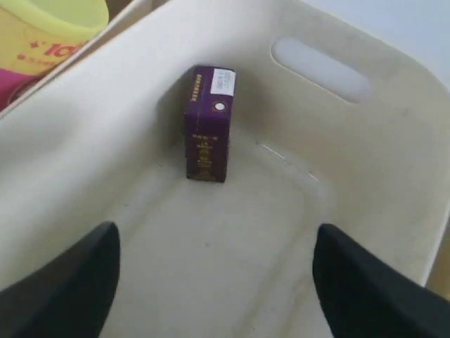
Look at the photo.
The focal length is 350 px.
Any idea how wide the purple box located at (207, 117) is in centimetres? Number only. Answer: 3.0
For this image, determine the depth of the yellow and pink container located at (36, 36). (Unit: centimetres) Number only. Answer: 14.7
